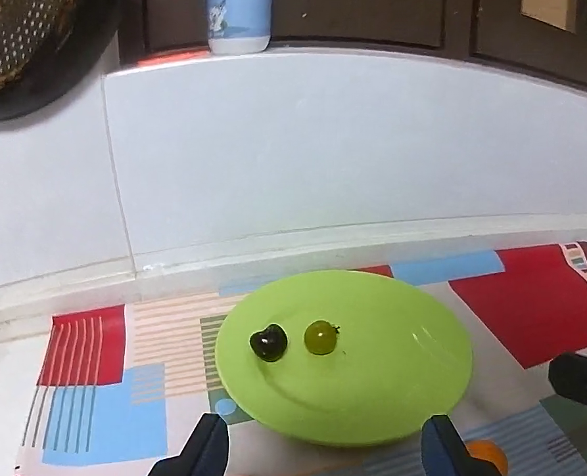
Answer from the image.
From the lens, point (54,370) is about 304 millimetres away.
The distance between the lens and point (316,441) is 234 millimetres.
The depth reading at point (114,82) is 309 millimetres.
